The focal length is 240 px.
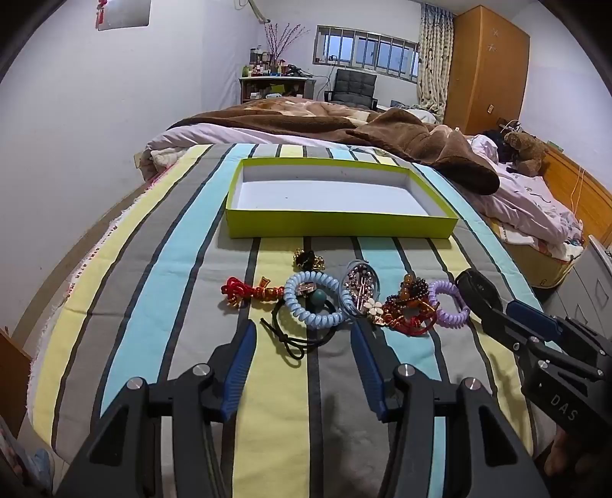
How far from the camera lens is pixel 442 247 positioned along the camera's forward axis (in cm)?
25.8

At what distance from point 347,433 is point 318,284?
12.1 centimetres

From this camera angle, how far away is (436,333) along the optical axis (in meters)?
0.169

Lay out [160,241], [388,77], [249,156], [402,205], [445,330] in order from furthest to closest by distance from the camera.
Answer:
[388,77] > [249,156] > [402,205] > [160,241] > [445,330]

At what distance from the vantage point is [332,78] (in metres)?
2.031

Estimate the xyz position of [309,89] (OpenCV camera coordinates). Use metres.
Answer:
(0.083, -1.907, 2.068)

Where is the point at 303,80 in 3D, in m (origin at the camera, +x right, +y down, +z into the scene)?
(0.011, -1.870, 1.866)

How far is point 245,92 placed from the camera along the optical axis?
199.4 cm

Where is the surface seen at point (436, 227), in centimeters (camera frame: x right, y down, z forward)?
(16.6, -4.5, 25.5)

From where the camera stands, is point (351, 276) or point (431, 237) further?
point (431, 237)

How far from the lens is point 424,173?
1.460 feet

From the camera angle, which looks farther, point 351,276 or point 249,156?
point 249,156

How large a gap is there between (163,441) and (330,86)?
9.663 ft

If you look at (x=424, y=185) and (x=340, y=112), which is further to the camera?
(x=340, y=112)

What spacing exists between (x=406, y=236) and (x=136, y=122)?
5.046 ft

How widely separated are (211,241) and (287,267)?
0.085m

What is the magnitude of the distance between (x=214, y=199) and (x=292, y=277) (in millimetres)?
179

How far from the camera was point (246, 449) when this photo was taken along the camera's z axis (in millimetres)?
103

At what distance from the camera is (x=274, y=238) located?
0.241m

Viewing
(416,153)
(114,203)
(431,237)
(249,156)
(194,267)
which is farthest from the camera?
(114,203)

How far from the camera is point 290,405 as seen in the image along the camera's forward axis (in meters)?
0.127

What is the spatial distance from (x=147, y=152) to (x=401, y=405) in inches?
34.40

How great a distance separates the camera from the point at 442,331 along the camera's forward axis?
0.560 ft
